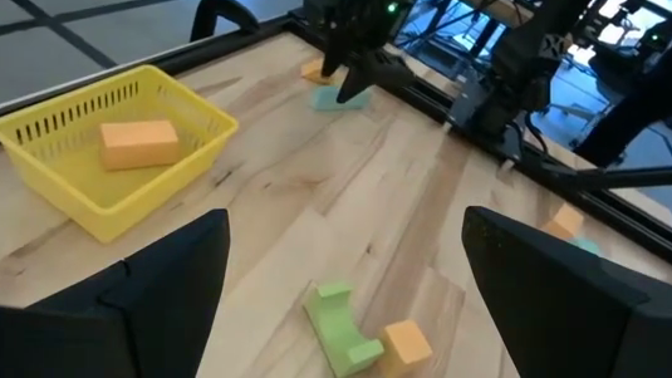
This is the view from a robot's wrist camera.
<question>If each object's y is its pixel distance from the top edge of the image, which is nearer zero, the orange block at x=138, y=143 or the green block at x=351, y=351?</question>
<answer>The orange block</answer>
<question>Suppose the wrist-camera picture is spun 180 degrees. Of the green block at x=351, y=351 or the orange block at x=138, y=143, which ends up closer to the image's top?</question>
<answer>The green block</answer>
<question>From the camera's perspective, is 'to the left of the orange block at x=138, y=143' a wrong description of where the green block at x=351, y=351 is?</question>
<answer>Yes</answer>
